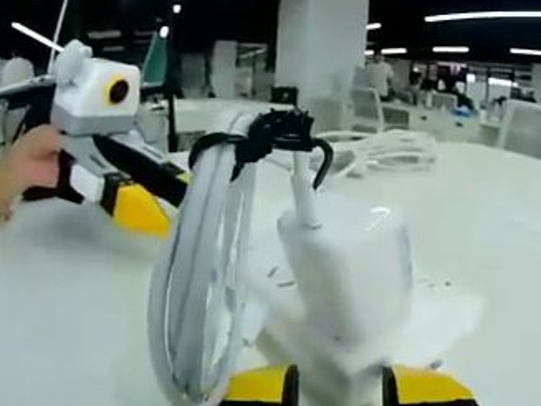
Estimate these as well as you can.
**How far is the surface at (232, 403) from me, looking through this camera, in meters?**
It's roughly 0.083 m from the lens.

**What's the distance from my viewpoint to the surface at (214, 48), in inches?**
Close to 204.4 in.

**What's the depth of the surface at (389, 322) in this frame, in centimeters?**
Around 12.3 cm.

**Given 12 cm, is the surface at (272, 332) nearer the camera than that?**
No

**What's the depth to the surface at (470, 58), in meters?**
Approximately 4.393 m.

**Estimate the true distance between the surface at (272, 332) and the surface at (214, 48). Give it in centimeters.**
Roughly 570.8 cm in a straight line.

